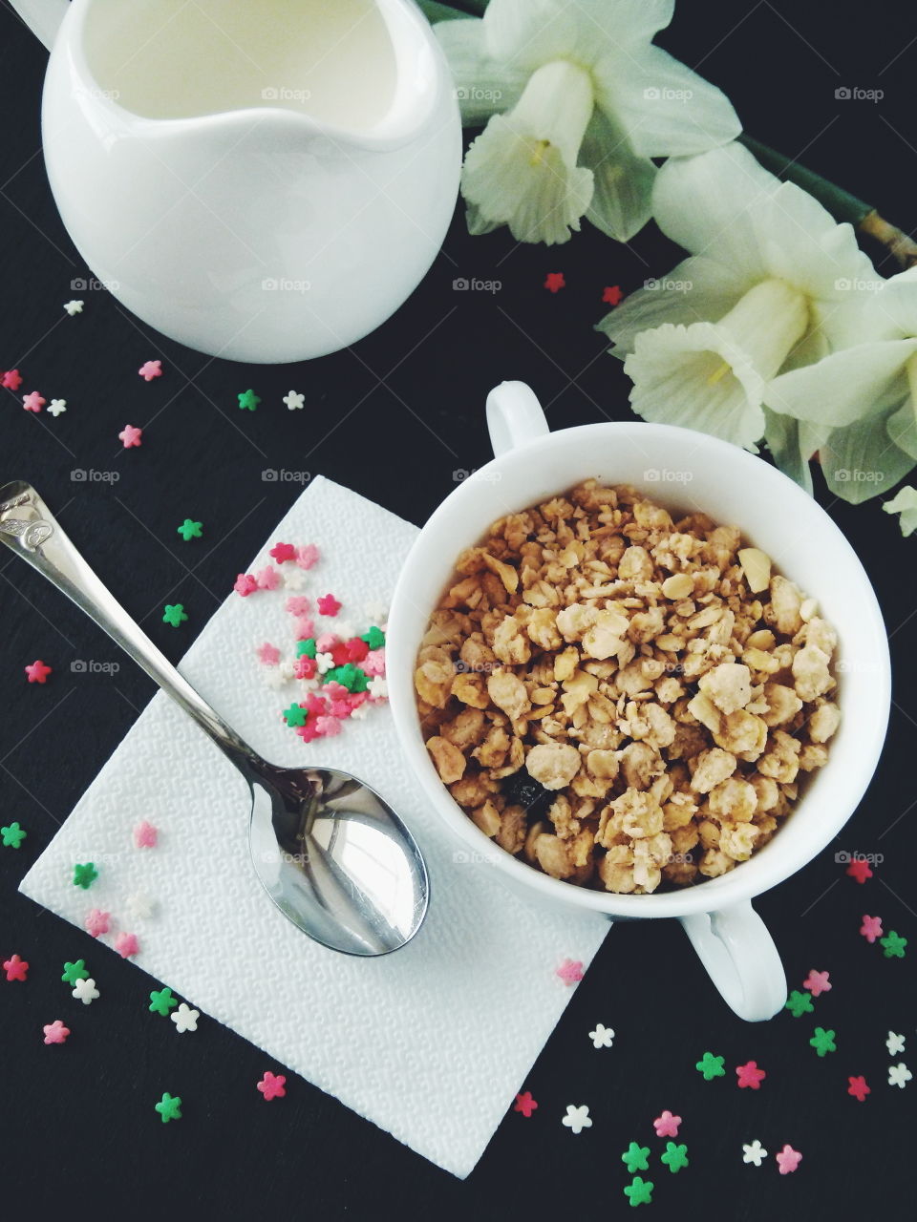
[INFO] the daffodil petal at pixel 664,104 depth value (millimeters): 382
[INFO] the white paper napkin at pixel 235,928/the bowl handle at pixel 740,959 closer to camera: bowl handle
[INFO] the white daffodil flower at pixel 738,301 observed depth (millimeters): 397
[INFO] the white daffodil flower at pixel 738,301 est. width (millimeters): 62
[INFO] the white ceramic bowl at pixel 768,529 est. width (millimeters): 104
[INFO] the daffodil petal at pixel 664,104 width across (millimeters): 23
